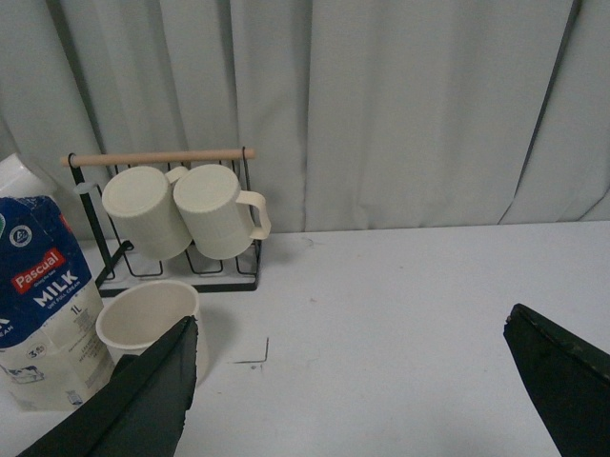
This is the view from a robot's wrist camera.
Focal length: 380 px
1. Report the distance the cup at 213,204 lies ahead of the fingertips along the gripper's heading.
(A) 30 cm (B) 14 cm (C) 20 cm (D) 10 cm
A
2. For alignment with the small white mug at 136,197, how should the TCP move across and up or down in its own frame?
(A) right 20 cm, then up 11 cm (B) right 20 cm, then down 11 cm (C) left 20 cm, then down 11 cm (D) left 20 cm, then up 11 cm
C
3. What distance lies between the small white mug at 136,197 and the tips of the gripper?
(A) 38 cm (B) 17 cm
A
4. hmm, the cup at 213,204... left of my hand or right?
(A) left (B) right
A
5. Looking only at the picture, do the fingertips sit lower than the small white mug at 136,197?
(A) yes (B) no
A
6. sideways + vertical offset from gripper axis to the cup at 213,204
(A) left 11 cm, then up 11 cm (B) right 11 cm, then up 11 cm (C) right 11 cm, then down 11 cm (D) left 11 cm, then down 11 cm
D
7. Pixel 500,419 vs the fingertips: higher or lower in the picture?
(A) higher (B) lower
B
